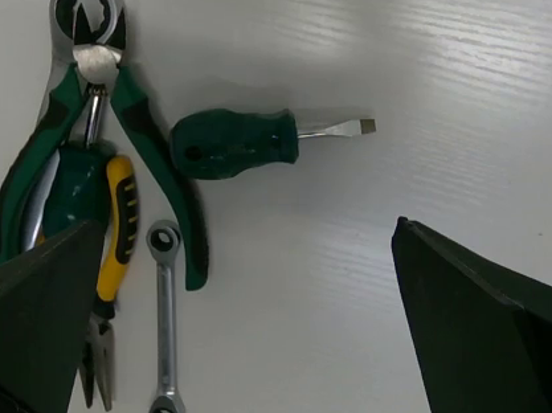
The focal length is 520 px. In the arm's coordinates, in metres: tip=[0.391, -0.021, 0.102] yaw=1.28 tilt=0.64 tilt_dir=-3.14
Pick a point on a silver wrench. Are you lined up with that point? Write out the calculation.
Silver wrench: pixel (85, 12)
Where the gripper would land if lowered straight down: (291, 155)
Offset right in the picture ≈ -0.100 m
Offset up in the picture ≈ 0.063 m
Picture right, in the arm's axes = (cos(yaw), sin(yaw)) = (cos(1.28), sin(1.28)) = (0.287, 0.958)
Picture up, in the arm's axes = (-sin(yaw), cos(yaw)) = (-0.958, 0.287)
Move = offset right × picture right + offset up × picture up = -0.100 × (0.287, 0.958) + 0.063 × (-0.958, 0.287) = (-0.089, -0.078) m
New position = tip + move = (0.391, -0.021) + (-0.089, -0.078) = (0.302, -0.099) m
Distance to move = √((-0.089)² + (-0.078)²) = 0.118 m
Lined up (within 0.02 m)? 0.118 ≥ 0.02, so no
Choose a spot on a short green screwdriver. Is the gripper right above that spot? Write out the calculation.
Short green screwdriver: pixel (234, 144)
Where the gripper would land if lowered straight down: (291, 155)
Offset right in the picture ≈ -0.025 m
Offset up in the picture ≈ 0.005 m
Picture right, in the arm's axes = (cos(yaw), sin(yaw)) = (cos(1.28), sin(1.28)) = (0.287, 0.958)
Picture up, in the arm's axes = (-sin(yaw), cos(yaw)) = (-0.958, 0.287)
Move = offset right × picture right + offset up × picture up = -0.025 × (0.287, 0.958) + 0.005 × (-0.958, 0.287) = (-0.012, -0.023) m
New position = tip + move = (0.391, -0.021) + (-0.012, -0.023) = (0.379, -0.044) m
Distance to move = √((-0.012)² + (-0.023)²) = 0.026 m
Lined up (within 0.02 m)? 0.026 ≥ 0.02, so no
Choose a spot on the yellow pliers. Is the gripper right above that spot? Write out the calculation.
Yellow pliers: pixel (117, 232)
Where the gripper would land if lowered straight down: (291, 155)
Offset right in the picture ≈ -0.093 m
Offset up in the picture ≈ -0.049 m
Picture right, in the arm's axes = (cos(yaw), sin(yaw)) = (cos(1.28), sin(1.28)) = (0.287, 0.958)
Picture up, in the arm's axes = (-sin(yaw), cos(yaw)) = (-0.958, 0.287)
Move = offset right × picture right + offset up × picture up = -0.093 × (0.287, 0.958) + (-0.049) × (-0.958, 0.287) = (0.020, -0.103) m
New position = tip + move = (0.391, -0.021) + (0.020, -0.103) = (0.411, -0.124) m
Distance to move = √(0.020² + (-0.103)²) = 0.105 m
Lined up (within 0.02 m)? 0.105 ≥ 0.02, so no
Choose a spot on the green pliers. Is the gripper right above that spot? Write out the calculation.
Green pliers: pixel (162, 162)
Where the gripper would land if lowered straight down: (291, 155)
Offset right in the picture ≈ -0.064 m
Offset up in the picture ≈ -0.008 m
Picture right, in the arm's axes = (cos(yaw), sin(yaw)) = (cos(1.28), sin(1.28)) = (0.287, 0.958)
Picture up, in the arm's axes = (-sin(yaw), cos(yaw)) = (-0.958, 0.287)
Move = offset right × picture right + offset up × picture up = -0.064 × (0.287, 0.958) + (-0.008) × (-0.958, 0.287) = (-0.011, -0.064) m
New position = tip + move = (0.391, -0.021) + (-0.011, -0.064) = (0.380, -0.085) m
Distance to move = √((-0.011)² + (-0.064)²) = 0.065 m
Lined up (within 0.02 m)? 0.065 ≥ 0.02, so no
